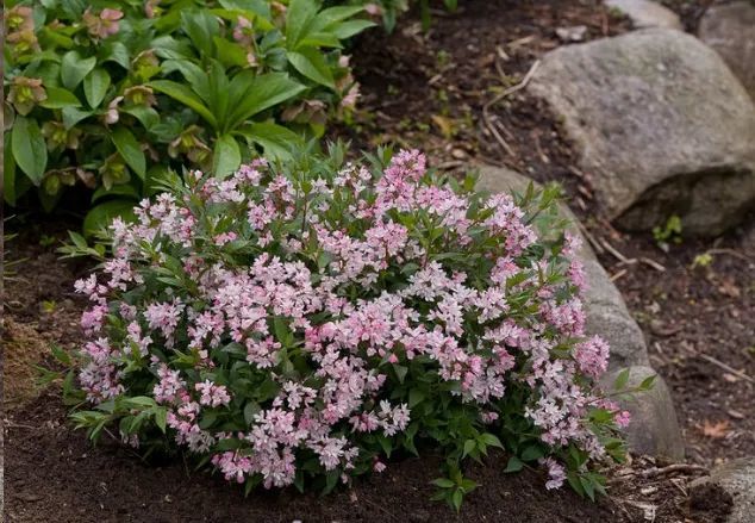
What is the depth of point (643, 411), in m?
3.668
